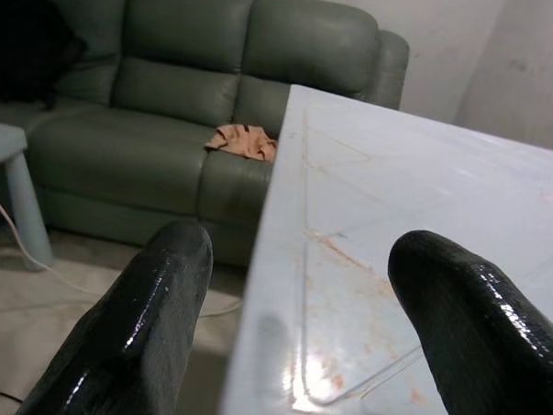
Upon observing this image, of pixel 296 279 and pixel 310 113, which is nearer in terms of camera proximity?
pixel 296 279

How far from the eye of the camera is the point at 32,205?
1.115 m

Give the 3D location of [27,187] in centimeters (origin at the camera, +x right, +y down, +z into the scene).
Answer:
(-71.9, -5.7, 108.1)

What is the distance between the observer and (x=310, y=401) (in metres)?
0.167

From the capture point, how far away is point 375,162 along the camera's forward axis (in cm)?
49.4

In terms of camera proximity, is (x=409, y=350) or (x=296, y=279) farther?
(x=296, y=279)

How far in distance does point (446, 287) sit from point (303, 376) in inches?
4.73

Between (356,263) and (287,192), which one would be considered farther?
(287,192)

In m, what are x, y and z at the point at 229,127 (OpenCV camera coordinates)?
(-0.163, -0.281, 1.317)

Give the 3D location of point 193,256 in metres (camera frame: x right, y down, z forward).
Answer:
(-0.019, 0.011, 0.084)

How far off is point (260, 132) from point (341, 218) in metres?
1.087

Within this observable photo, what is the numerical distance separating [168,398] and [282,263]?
185 millimetres

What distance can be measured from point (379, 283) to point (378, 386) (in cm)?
8.5

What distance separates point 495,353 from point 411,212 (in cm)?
32.7

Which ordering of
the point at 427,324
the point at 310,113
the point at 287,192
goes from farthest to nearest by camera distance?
the point at 310,113 > the point at 287,192 > the point at 427,324

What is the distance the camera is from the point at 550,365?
5.6 cm

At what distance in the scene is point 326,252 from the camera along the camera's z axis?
27.7cm

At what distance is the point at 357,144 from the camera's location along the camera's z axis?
55.2 cm

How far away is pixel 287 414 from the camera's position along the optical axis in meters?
0.159

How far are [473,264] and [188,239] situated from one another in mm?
62

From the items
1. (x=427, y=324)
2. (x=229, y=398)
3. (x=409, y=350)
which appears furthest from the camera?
(x=409, y=350)

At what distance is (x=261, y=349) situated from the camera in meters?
0.187

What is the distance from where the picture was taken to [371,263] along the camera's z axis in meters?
0.275
